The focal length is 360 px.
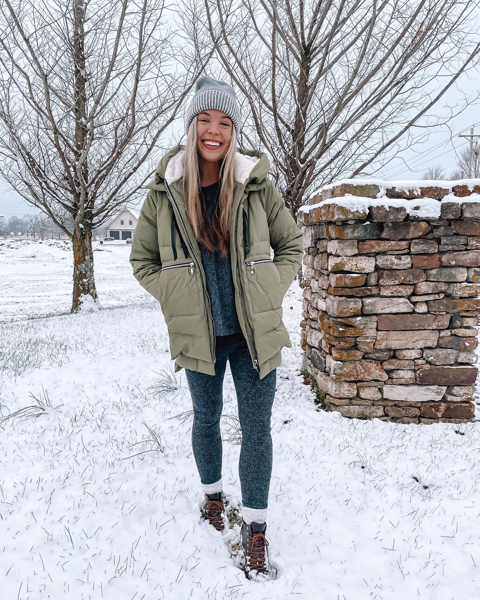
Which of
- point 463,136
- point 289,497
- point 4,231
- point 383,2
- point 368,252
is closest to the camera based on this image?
point 289,497

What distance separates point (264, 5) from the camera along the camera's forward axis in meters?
4.65

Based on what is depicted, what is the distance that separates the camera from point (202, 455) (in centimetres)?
188

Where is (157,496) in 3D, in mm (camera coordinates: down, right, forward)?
(1197, -503, 2191)

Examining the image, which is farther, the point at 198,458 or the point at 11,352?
the point at 11,352

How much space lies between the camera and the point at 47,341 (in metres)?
4.95

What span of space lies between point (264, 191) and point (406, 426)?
9.44 ft

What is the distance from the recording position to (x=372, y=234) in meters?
3.39

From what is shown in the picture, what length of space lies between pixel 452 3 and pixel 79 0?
18.2 ft

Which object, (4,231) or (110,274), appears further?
(4,231)

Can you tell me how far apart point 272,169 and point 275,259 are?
26.0 feet

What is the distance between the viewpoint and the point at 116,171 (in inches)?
343

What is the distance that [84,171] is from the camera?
826 cm

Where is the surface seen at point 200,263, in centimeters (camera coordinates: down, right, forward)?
(-16, -18, 162)

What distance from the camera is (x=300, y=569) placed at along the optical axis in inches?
70.6

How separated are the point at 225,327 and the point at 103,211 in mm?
7775

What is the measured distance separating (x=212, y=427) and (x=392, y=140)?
5.86m

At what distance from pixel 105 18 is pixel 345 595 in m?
7.86

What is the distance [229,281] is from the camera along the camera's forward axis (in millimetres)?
1688

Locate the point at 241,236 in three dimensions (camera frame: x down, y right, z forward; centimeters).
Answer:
(-28, 1, 162)

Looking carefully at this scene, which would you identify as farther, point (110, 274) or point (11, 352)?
point (110, 274)

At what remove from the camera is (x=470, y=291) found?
346 centimetres

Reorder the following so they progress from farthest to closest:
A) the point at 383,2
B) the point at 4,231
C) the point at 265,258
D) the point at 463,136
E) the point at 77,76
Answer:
the point at 4,231, the point at 463,136, the point at 77,76, the point at 383,2, the point at 265,258
